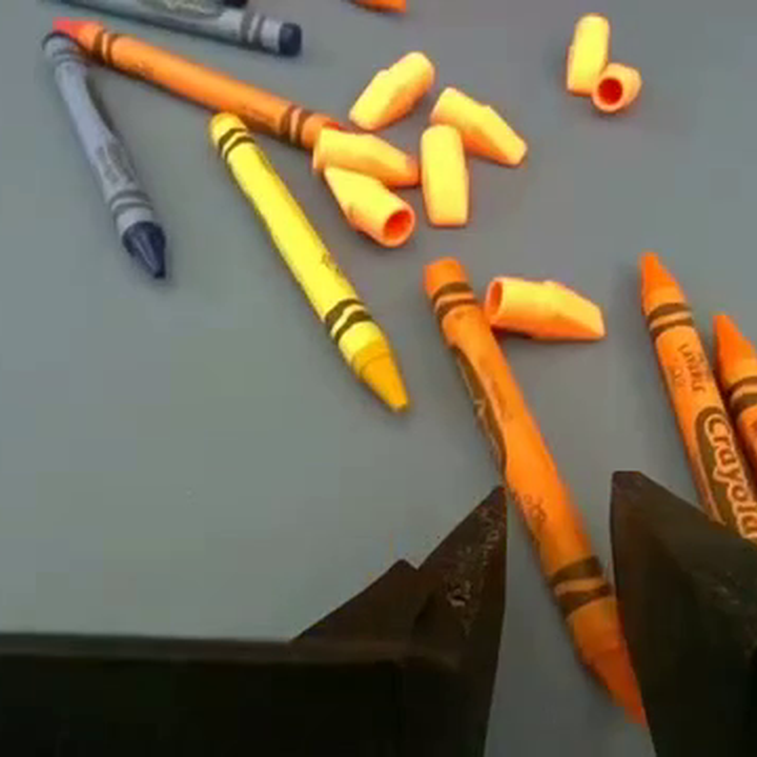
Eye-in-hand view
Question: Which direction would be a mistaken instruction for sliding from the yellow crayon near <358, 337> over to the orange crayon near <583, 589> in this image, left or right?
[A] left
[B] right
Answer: [A] left

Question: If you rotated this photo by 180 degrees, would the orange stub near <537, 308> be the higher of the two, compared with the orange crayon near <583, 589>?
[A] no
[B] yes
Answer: [A] no

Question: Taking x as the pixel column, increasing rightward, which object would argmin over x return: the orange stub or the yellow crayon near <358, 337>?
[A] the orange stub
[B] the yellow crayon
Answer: [B] the yellow crayon

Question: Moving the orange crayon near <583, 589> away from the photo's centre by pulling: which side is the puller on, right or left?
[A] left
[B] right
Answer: [B] right

